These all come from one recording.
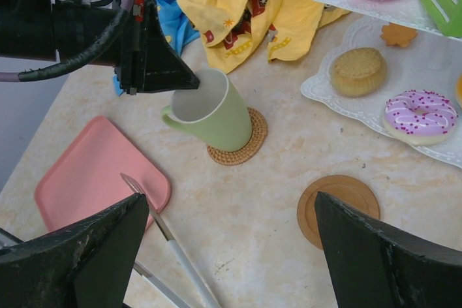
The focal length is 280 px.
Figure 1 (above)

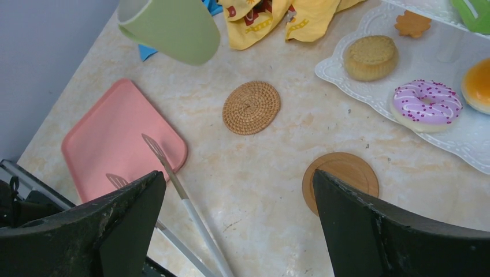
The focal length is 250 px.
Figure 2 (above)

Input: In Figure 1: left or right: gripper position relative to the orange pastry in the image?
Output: left
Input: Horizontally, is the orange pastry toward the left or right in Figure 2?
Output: right
